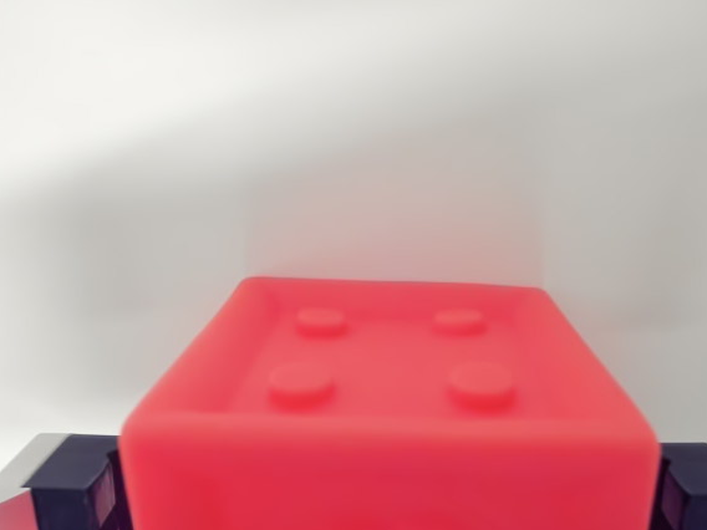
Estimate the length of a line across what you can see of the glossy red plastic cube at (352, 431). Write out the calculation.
Physical size ≈ 5.5 cm
Opposite edges: (123, 431), (651, 431)
Apparent size = 651 - 123 = 528 px
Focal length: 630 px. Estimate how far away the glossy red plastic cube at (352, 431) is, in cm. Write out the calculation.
Distance = focal length · physical size / apparent size = 630 · 5.5 / 528 = 6.6 cm
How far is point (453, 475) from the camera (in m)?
0.065
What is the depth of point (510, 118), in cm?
10.3
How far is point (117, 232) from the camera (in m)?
0.109
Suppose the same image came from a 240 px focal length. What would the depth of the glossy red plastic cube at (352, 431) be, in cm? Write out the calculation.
Distance = focal length · physical size / apparent size = 240 · 5.5 / 528 = 2.5 cm
